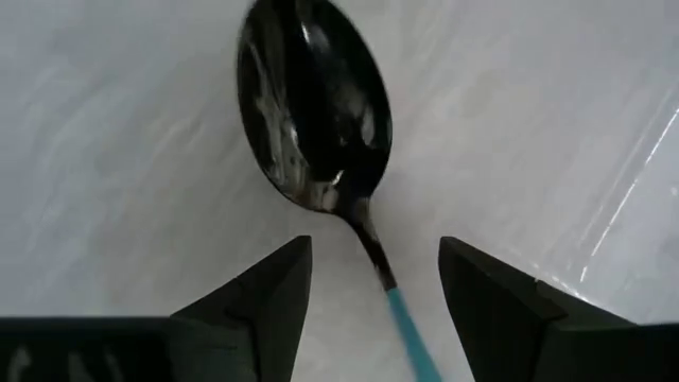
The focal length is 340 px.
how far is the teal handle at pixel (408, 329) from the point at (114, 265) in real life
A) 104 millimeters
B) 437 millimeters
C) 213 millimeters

A

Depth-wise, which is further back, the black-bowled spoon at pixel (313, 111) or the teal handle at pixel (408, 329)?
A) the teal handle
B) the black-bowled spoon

A

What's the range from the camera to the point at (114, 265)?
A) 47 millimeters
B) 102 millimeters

B

